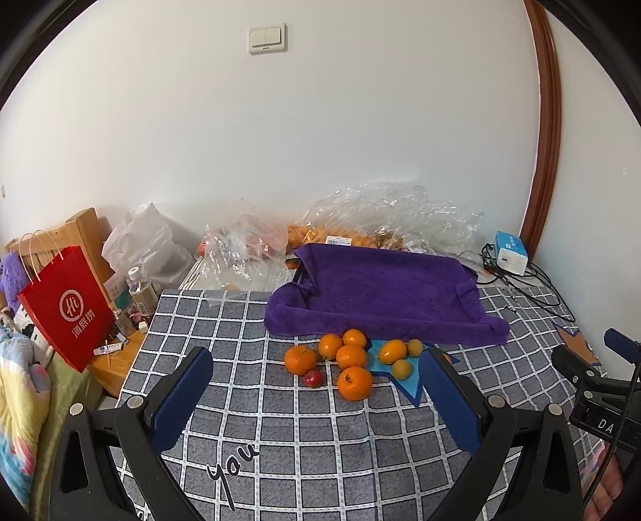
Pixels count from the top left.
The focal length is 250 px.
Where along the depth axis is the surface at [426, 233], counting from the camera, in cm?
53.1 cm
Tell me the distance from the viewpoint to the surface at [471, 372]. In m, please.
0.286 m
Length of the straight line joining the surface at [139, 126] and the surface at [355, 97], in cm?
59.0 cm
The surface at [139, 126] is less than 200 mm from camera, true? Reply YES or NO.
NO
